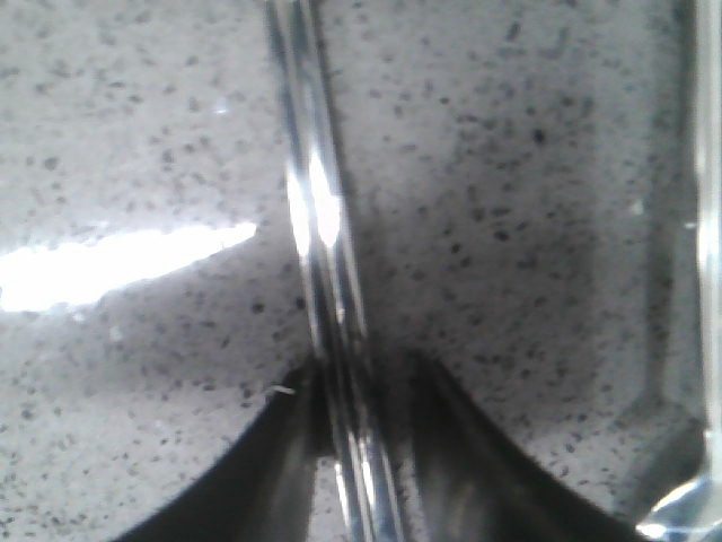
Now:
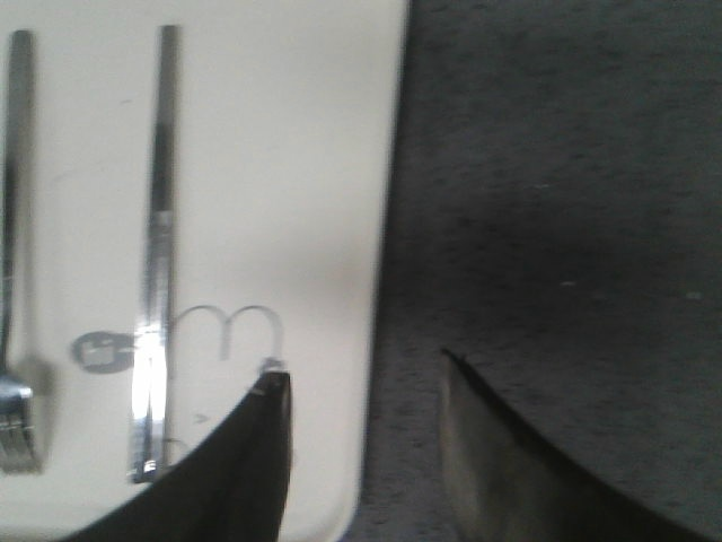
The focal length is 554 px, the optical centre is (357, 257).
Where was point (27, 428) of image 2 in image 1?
out of view
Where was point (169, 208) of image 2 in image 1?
out of view
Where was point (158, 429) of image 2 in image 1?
out of view
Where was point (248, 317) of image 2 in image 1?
out of view
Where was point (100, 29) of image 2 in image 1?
out of view
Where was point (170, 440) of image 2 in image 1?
out of view
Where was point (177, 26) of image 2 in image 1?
out of view
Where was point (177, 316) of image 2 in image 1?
out of view
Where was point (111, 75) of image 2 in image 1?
out of view
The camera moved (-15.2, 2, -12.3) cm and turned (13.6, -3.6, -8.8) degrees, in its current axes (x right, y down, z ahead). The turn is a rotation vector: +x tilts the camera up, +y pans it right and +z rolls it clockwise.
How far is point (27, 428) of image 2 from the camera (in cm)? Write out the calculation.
In image 1: out of view, so can't triangulate
Depth ≈ 23.1 cm
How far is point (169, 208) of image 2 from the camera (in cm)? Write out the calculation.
In image 1: out of view, so can't triangulate
Depth ≈ 23.6 cm
